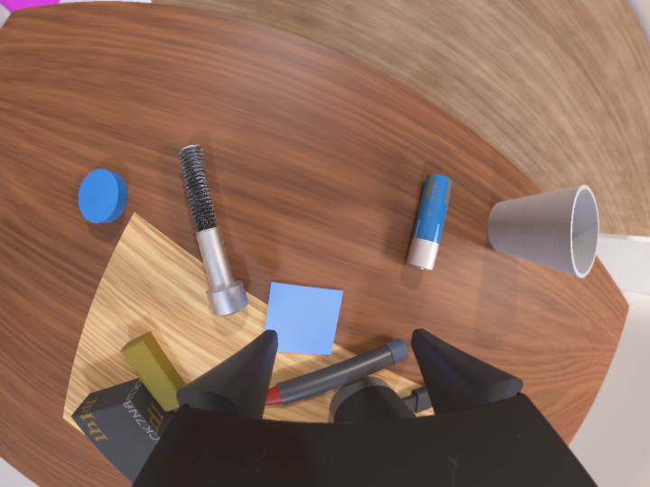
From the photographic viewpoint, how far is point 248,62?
0.160 m

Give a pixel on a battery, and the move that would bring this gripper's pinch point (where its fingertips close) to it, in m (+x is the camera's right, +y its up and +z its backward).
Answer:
(430, 222), offset (0.064, 0.067, -0.046)

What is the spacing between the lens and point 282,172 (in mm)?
174

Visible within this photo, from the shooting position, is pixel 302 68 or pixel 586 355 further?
pixel 586 355

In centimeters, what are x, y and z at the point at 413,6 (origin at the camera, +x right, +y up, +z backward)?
(13.7, 36.5, -28.4)

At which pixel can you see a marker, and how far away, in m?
[338, 374], 0.178 m

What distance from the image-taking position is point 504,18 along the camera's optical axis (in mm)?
225

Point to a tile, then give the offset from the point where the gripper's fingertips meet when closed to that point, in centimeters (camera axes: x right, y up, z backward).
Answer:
(303, 317), offset (-2.6, 0.0, -4.6)

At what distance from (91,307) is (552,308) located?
504mm

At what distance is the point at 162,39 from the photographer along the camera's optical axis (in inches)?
5.52

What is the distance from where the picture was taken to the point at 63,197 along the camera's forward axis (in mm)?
133

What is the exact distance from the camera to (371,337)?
7.85 inches

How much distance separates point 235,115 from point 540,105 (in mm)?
539

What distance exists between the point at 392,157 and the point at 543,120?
47.7 cm

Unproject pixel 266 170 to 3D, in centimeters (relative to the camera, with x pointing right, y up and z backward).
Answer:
(-3.9, 4.8, -17.1)

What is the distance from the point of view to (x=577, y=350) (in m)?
0.317

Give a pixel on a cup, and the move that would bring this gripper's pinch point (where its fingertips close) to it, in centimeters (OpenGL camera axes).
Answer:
(549, 229), offset (15.1, 6.2, -1.0)

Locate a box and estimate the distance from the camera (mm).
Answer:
[123, 424], 120 mm

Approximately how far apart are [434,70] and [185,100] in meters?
0.472

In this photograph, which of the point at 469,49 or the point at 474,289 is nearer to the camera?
the point at 474,289

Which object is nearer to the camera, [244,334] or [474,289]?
[244,334]

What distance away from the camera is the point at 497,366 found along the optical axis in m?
0.246

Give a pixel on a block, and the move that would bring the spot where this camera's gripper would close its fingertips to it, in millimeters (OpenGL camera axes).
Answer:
(153, 370), offset (-128, -35, -7)
